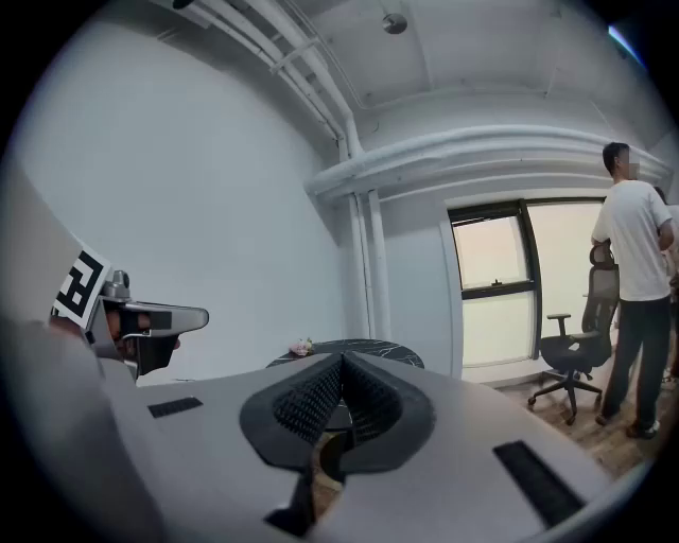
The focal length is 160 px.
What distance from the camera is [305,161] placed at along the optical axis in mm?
1437

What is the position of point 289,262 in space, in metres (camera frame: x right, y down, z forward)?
(-0.385, -0.069, 1.136)

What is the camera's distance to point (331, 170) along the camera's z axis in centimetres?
126.5

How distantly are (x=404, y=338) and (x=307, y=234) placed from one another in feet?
4.505

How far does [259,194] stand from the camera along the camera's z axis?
0.942m

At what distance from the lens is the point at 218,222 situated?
2.265ft

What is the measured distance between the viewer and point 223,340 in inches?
25.53

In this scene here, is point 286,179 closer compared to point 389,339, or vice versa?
point 286,179

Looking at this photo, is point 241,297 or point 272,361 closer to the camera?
point 241,297

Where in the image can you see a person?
(637,285)

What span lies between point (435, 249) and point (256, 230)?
1497 millimetres

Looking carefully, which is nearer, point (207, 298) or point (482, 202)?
point (207, 298)

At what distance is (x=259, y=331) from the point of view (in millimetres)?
843

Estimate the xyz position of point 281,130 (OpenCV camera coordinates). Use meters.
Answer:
(-0.553, -1.293, 1.144)

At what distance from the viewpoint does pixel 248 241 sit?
856 mm

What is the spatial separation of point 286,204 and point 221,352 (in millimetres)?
1084

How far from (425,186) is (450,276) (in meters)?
0.933

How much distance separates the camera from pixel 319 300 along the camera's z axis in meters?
1.413
